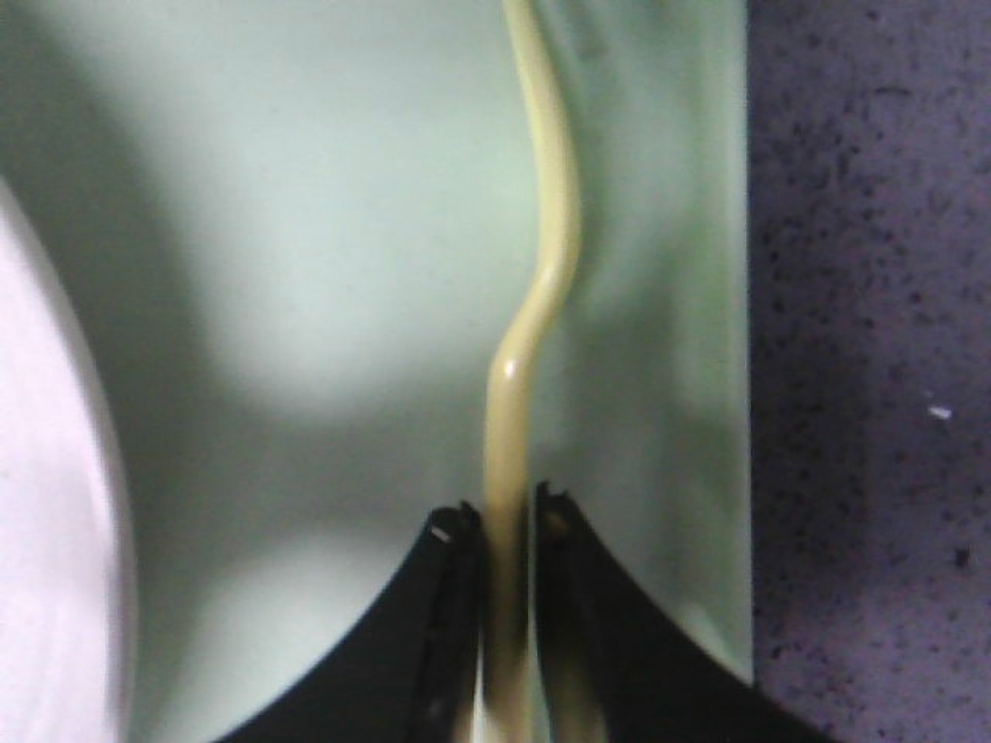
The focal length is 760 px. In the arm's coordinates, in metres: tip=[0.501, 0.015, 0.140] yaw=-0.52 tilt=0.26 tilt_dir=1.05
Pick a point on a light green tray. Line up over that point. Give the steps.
Light green tray: at (276, 194)
Where the gripper would land: (510, 562)
Error right in the image ≈ -0.037 m
Error up in the image ≈ 0.058 m
Image right, in the arm's axes = (cos(yaw), sin(yaw)) = (cos(-0.52), sin(-0.52)) = (0.868, -0.497)
Image up, in the arm's axes = (-sin(yaw), cos(yaw)) = (0.497, 0.868)
Move = error right × image right + error up × image up = -0.037 × (0.868, -0.497) + 0.058 × (0.497, 0.868) = (-0.003, 0.069) m
New position = tip + move = (0.501, 0.015) + (-0.003, 0.069) = (0.498, 0.084) m
Length of the move = √((-0.003)² + 0.069²) = 0.069 m
Lined up already (within 0.02 m)? 0.069 ≥ 0.02, so no
